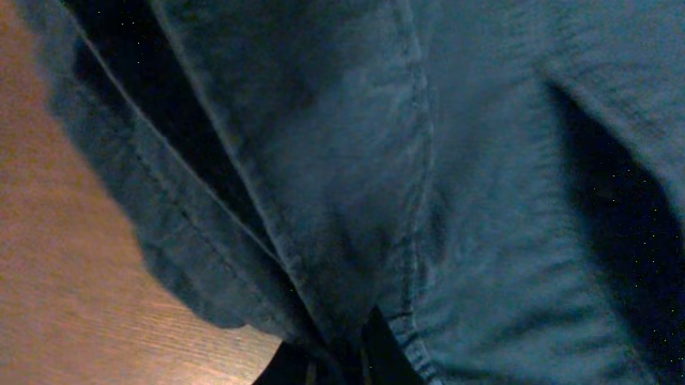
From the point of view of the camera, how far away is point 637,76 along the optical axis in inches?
5.84

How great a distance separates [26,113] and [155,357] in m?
0.173

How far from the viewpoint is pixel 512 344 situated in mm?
151

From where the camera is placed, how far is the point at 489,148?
15.9cm

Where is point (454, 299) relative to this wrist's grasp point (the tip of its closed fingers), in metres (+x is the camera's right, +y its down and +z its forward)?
(0.050, 0.013, 0.058)

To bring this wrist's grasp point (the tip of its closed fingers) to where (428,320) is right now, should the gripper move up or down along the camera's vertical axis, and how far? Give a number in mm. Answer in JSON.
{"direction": "down", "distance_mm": 22}

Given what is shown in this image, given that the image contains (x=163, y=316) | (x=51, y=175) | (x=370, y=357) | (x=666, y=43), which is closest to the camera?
(x=370, y=357)

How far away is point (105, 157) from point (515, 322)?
0.231 metres

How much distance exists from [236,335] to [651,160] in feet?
0.666

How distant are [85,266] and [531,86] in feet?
0.831

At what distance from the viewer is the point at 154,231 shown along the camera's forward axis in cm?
18.6

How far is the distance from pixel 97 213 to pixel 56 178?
0.129 ft

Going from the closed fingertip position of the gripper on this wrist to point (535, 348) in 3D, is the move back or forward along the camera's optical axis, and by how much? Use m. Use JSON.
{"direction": "forward", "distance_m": 0.056}

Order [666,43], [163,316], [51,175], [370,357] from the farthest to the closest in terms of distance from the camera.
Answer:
1. [51,175]
2. [163,316]
3. [666,43]
4. [370,357]

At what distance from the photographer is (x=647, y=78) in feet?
0.485

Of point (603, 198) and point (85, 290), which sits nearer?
point (603, 198)

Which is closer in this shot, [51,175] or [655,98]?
[655,98]

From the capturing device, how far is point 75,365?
190 millimetres

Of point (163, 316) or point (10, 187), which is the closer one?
point (163, 316)

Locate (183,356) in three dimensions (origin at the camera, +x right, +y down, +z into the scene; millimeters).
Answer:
(-82, 83, 176)

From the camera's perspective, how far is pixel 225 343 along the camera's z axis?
0.172m

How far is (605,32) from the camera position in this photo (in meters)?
0.149

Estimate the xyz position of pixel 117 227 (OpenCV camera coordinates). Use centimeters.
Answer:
(-12.7, 1.9, 19.3)

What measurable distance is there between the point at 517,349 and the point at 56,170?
269mm

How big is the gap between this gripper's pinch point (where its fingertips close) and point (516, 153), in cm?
11.4

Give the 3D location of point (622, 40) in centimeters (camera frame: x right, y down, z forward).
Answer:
(12.0, -6.6, 14.9)

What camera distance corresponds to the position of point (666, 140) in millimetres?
145
